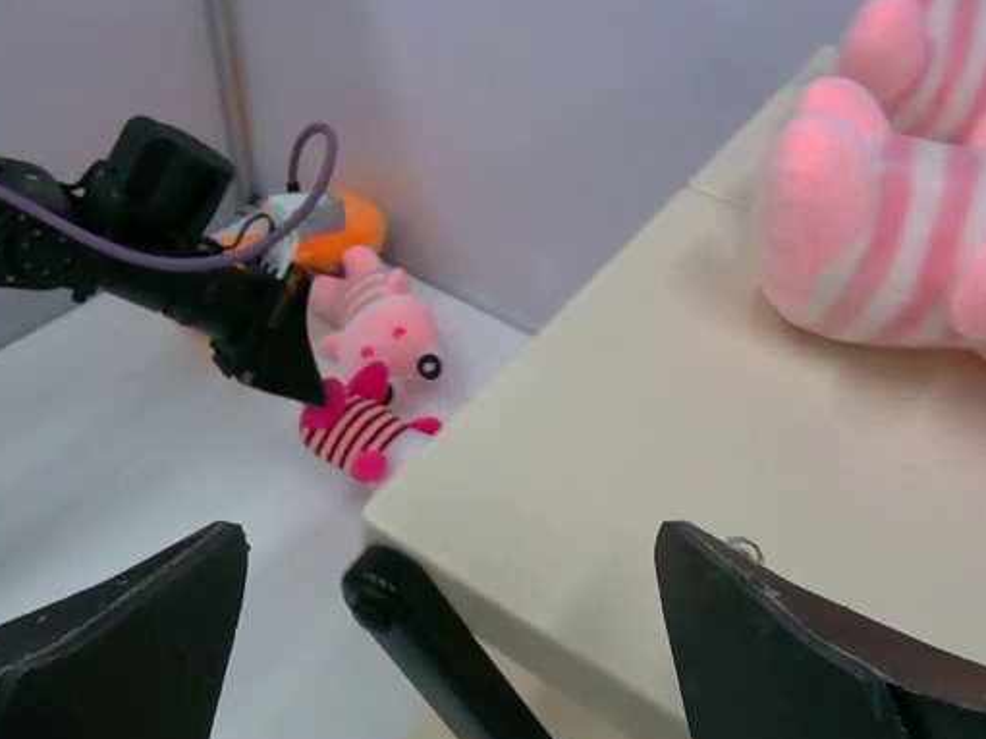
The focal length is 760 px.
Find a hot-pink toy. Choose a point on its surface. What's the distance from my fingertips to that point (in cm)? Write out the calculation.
Where the fingertips would meet: pixel (449, 537), depth ≈ 14.9 cm
Hot-pink toy: pixel (900, 240), depth ≈ 21.8 cm
Ahead = object depth - fingertip depth = 21.8 - 14.9 = 6.9 cm
Right of the fingertips ≈ 13.0 cm
Down from the fingertips ≈ -7.7 cm
Distance = √(ahead² + right² + down²) = √(6.9² + 13.0² + (-7.7)²) = 16.6 cm
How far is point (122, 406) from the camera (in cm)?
80.4
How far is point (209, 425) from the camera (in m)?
0.795
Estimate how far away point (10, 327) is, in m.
0.907
